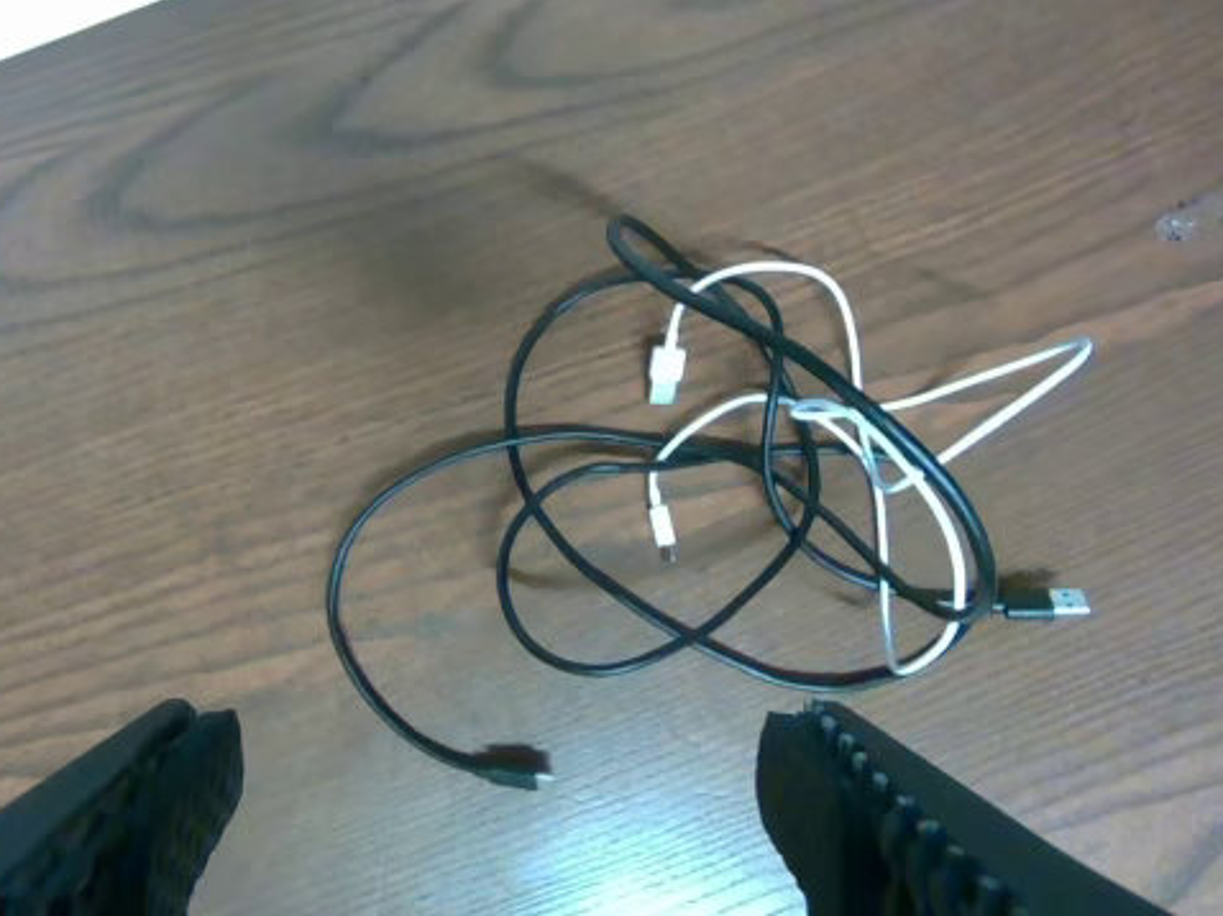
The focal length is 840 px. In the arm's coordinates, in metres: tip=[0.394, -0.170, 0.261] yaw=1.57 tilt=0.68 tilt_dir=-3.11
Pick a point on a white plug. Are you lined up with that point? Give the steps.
White plug: pixel (669, 354)
Spot straight below the gripper: (513, 673)
Error right in the picture: about 0.068 m
Error up in the picture: about 0.138 m
Picture right, in the arm's axes = (cos(yaw), sin(yaw)) = (cos(1.57), sin(1.57)) = (0.001, 1.000)
Picture up, in the arm's axes = (-sin(yaw), cos(yaw)) = (-1.000, 0.001)
Move = error right * picture right + error up * picture up = 0.068 * (0.001, 1.000) + 0.138 * (-1.000, 0.001) = (-0.138, 0.068) m
Target = tip + move = (0.394, -0.170) + (-0.138, 0.068) = (0.256, -0.102) m
Distance to move = sqrt((-0.138)^2 + 0.068^2) = 0.154 m
Lined up (within 0.02 m)? 0.154 >= 0.02, so no
